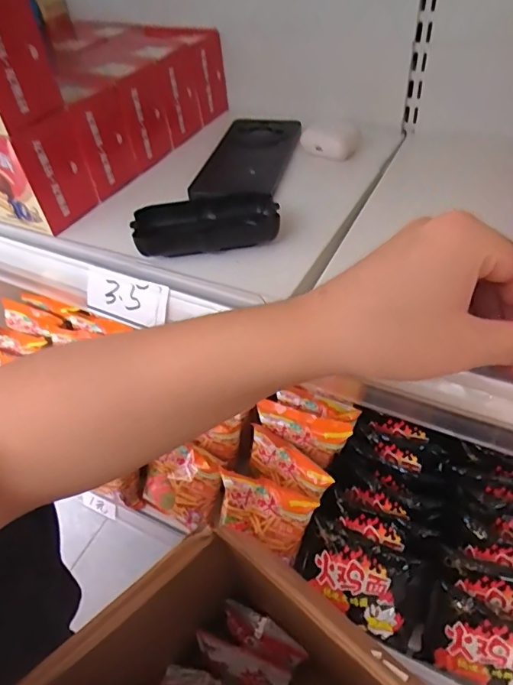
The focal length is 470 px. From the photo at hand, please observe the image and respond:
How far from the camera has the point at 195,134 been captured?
522mm

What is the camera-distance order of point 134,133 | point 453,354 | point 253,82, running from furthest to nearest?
1. point 253,82
2. point 134,133
3. point 453,354

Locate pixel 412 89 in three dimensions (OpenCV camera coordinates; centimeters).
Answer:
(15.6, -25.2, 46.9)

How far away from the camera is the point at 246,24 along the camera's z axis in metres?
0.548

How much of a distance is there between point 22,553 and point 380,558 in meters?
0.442

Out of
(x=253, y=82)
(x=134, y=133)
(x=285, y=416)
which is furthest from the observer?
(x=285, y=416)

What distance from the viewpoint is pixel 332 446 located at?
676mm

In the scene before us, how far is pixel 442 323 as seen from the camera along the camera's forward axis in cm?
21.7

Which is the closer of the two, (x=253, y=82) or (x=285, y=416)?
(x=253, y=82)

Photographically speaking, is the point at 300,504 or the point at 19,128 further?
the point at 300,504

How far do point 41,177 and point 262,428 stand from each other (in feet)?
1.483

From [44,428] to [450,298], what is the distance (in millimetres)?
237

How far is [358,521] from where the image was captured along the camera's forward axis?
0.625m

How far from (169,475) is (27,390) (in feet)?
1.470

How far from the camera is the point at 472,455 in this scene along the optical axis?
650mm

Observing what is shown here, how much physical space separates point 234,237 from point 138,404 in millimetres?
162

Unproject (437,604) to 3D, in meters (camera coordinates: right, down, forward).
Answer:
(0.210, 0.304, 0.546)

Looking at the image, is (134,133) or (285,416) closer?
(134,133)

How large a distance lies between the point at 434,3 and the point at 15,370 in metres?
0.459

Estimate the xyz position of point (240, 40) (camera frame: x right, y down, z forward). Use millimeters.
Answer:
(-18, -351, 547)

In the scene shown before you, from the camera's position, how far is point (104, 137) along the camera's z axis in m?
0.414

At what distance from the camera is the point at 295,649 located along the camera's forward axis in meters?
0.608

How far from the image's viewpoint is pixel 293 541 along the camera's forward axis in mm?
627
